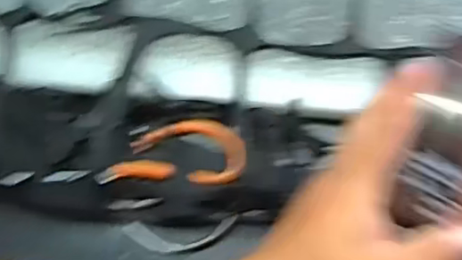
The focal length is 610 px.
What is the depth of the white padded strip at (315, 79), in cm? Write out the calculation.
Opposite edges: (245, 78), (379, 88)
Actual span ≈ 10.6 cm
Span in the image = √((379 - 245)² + (88 - 78)²) = 134 px
Depth = focal length · actual span / span in the image = 610 · 10.6 / 134 = 48.3 cm
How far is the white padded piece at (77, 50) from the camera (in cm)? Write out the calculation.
Opposite edges: (11, 47), (127, 58)
Actual span ≈ 9.4 cm
Span in the image = √((127 - 11)² + (58 - 47)²) = 117 px
Depth = focal length · actual span / span in the image = 610 · 9.4 / 117 = 49.0 cm
